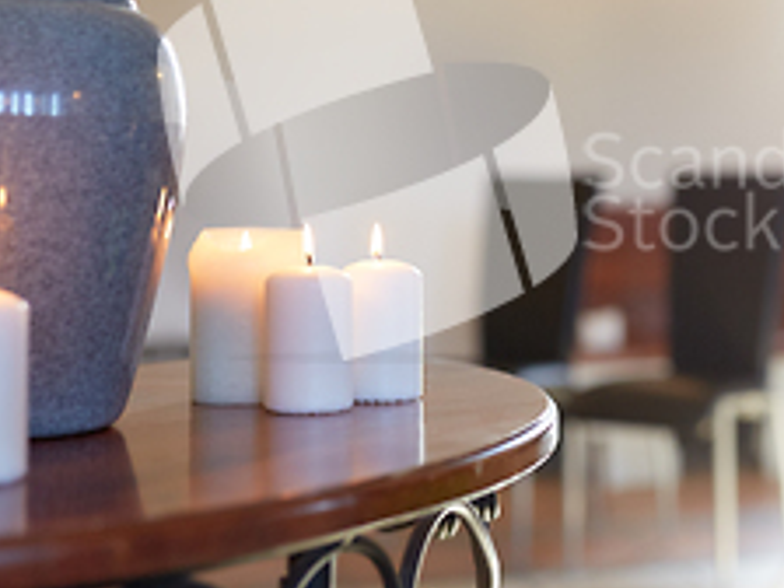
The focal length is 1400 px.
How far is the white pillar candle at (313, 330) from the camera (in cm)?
96.2
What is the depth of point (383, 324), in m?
1.026
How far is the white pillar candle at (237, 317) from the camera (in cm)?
102.6
